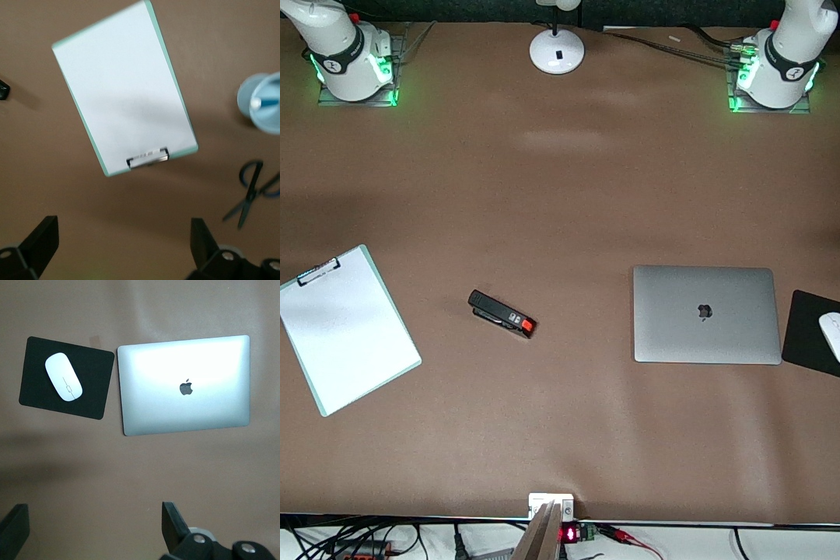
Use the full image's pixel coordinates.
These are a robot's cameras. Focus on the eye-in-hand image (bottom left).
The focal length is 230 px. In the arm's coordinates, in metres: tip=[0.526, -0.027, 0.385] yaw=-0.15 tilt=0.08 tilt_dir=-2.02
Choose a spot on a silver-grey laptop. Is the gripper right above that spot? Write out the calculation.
Silver-grey laptop: pixel (185, 385)
Where the gripper would land: (110, 421)
Error right in the image ≈ 0.176 m
Error up in the image ≈ 0.082 m
Image right, in the arm's axes = (cos(yaw), sin(yaw)) = (cos(-0.15), sin(-0.15)) = (0.989, -0.149)
Image up, in the arm's axes = (-sin(yaw), cos(yaw)) = (0.149, 0.989)
Move = error right × image right + error up × image up = 0.176 × (0.989, -0.149) + 0.082 × (0.149, 0.989) = (0.186, 0.055) m
Goal = tip + move = (0.526, -0.027) + (0.186, 0.055) = (0.712, 0.028) m
Distance to move = √(0.186² + 0.055²) = 0.194 m
Lined up (within 0.02 m)? 0.194 ≥ 0.02, so no
